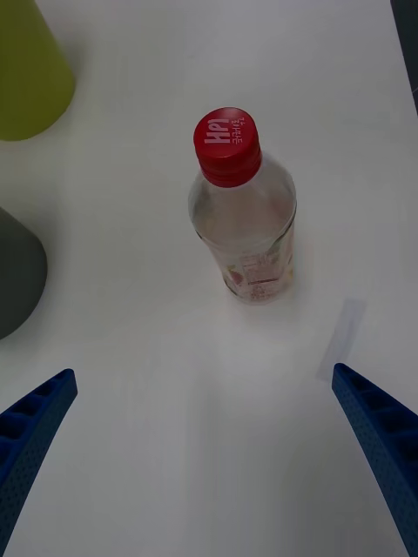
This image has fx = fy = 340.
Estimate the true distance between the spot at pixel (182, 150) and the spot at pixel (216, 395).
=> About 28.8 centimetres
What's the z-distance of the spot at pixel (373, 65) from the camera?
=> About 39.9 centimetres
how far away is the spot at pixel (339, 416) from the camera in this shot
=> About 30.2 centimetres
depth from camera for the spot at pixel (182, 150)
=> About 42.1 centimetres
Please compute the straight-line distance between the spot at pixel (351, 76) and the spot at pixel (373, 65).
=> About 2.7 centimetres
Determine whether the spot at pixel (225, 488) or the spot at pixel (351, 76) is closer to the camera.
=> The spot at pixel (225, 488)
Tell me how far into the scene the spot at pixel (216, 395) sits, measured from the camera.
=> About 32.8 centimetres
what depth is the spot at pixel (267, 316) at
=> About 34.0 centimetres
